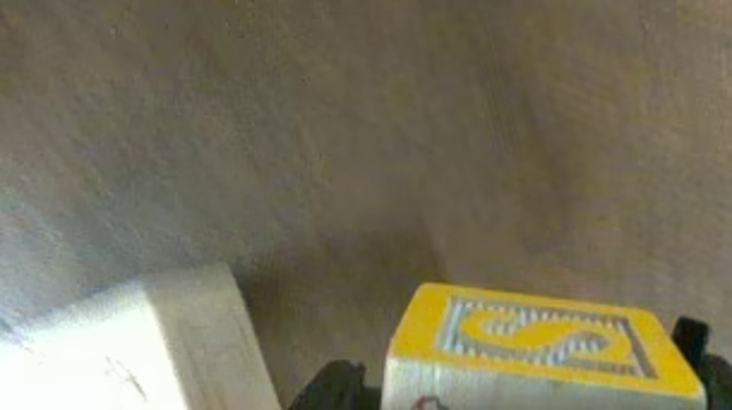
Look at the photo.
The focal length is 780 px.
Prompt: i need the depth for the point at (157, 274)
I need it in metres. Number only.
Response: 0.146

Prompt: is the camera less than 0.06m away from the point at (289, 329)
Write 1 for yes and 0 for no.
Response: 0

Prompt: From the camera, how far is the point at (70, 243) (metres)? Number only.
Response: 0.150

Prompt: Tell me how far into the scene the point at (241, 63) sits, measured from the camera. I need it in metres. Number only.
Response: 0.145

Prompt: Estimate how far the point at (157, 274) lies from the point at (289, 329) in the physical scene. I need it in metres. Number only.
Response: 0.026

Prompt: 0.08m: is the point at (226, 288) farther than that from the camera? Write 1 for yes and 0 for no.
Response: 1

Prompt: Can you tell how far the point at (104, 296) is from the camera (metres)? Number only.
Response: 0.149

